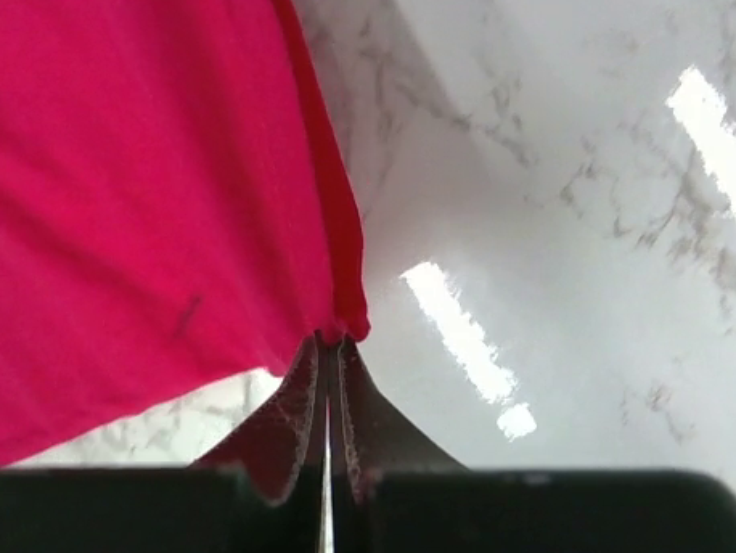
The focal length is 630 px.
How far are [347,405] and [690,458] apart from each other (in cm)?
13.3

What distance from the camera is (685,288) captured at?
0.556 ft

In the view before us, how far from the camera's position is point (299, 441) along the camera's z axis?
0.09 m

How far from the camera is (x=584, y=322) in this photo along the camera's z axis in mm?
182

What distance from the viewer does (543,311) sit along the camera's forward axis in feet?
0.60

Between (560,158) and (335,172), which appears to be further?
(335,172)

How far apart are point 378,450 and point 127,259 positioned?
168 millimetres

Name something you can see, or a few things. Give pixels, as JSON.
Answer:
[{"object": "hem", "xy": [344, 298]}]

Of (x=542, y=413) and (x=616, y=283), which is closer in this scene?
(x=616, y=283)

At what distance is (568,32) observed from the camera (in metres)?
0.16

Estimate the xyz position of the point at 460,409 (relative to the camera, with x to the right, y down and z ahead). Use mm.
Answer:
(30, 43, 205)

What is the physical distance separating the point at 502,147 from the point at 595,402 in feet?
0.26

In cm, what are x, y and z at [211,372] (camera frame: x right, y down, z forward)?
(-5.9, 3.6, 23.4)

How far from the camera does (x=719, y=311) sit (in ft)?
0.55

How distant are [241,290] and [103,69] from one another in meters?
0.09

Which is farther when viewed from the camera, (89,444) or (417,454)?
(89,444)

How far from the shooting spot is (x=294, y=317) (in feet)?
0.68

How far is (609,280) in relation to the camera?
17.5cm
